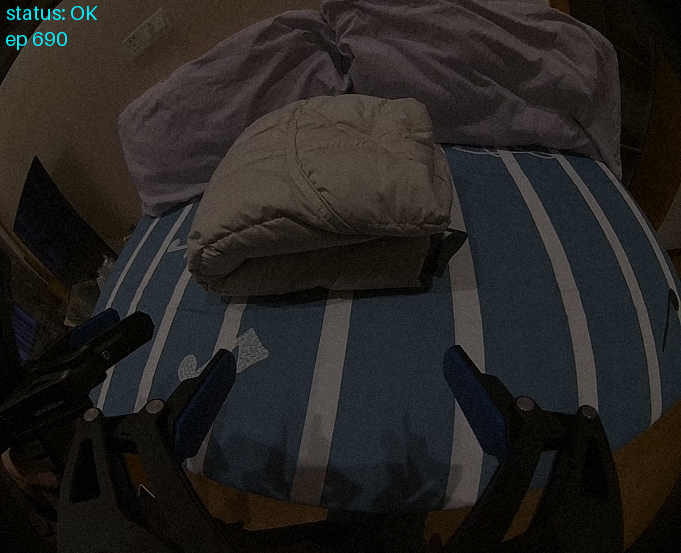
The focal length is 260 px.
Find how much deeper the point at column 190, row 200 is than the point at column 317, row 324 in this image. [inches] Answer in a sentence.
The camera's distance to the point at column 190, row 200 is greater than its distance to the point at column 317, row 324 by 10.6in.
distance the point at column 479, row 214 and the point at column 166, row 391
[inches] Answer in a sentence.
As the crow flies, the point at column 479, row 214 to the point at column 166, row 391 is 18.6in.
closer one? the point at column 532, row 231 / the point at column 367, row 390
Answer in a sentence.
Between the point at column 532, row 231 and the point at column 367, row 390, the one more in the foreground is the point at column 367, row 390.
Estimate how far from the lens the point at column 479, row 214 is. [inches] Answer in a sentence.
Looking through the camera, the point at column 479, row 214 is about 11.8in away.
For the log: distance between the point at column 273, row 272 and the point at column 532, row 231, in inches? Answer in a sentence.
distance from the point at column 273, row 272 to the point at column 532, row 231 is roughly 12.7in
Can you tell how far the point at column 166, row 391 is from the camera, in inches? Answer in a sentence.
In camera coordinates, the point at column 166, row 391 has a depth of 10.2in.
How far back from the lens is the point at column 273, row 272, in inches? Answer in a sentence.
The point at column 273, row 272 has a depth from the camera of 10.6in.
